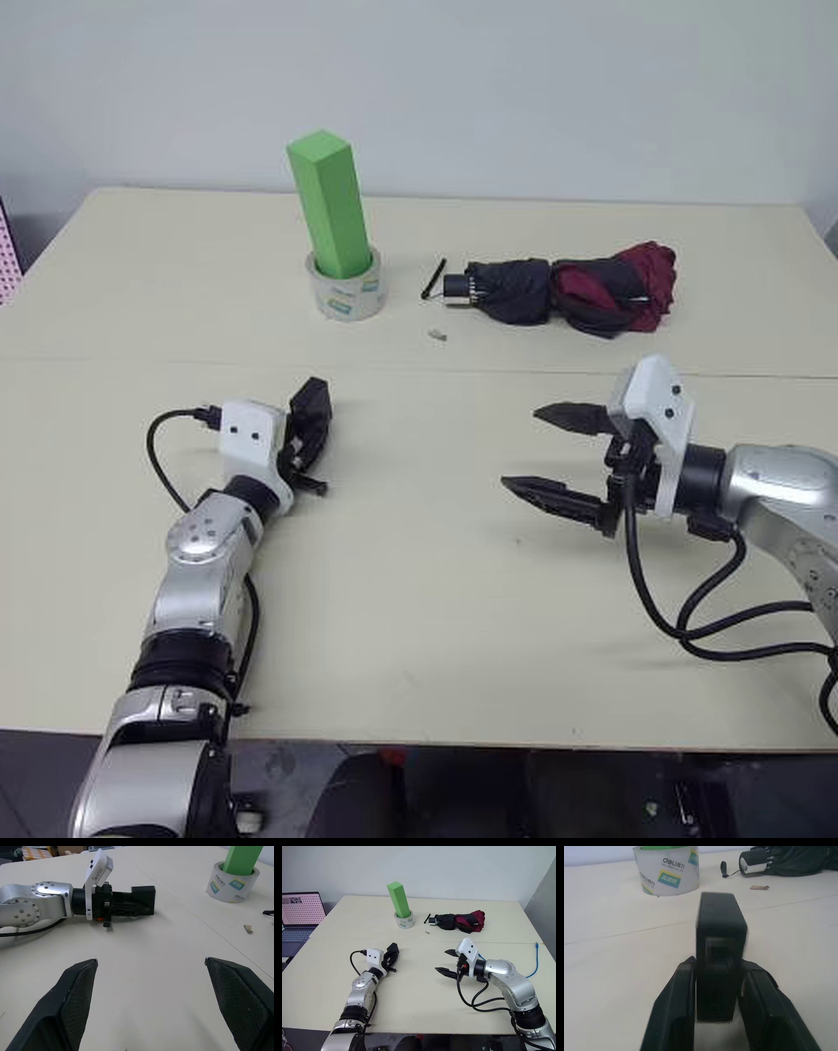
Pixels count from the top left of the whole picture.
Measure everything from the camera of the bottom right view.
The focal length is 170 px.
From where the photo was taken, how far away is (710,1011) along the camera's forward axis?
0.092 metres

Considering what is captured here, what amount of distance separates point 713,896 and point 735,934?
3.6 centimetres

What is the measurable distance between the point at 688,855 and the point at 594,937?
0.545 feet

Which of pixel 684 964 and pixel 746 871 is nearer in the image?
pixel 684 964

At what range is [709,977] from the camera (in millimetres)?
83

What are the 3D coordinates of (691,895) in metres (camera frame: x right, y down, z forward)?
(-0.015, -0.086, 0.267)

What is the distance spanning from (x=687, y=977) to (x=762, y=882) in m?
0.301

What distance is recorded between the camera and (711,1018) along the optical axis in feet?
0.311

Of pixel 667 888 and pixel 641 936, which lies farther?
pixel 667 888

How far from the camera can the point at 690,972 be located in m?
0.078

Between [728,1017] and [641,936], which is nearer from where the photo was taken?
[728,1017]

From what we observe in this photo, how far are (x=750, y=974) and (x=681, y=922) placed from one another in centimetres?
14.1

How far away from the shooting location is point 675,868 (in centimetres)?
24.3

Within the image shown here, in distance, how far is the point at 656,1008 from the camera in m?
0.062

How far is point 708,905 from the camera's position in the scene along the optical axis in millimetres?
88

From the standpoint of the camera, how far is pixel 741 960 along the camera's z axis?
8.2 centimetres

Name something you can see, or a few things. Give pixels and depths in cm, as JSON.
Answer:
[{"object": "small black box", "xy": [719, 938], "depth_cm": 7.5}]

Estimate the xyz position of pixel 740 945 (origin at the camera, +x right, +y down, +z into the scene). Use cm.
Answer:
(1.8, -0.2, 7.6)
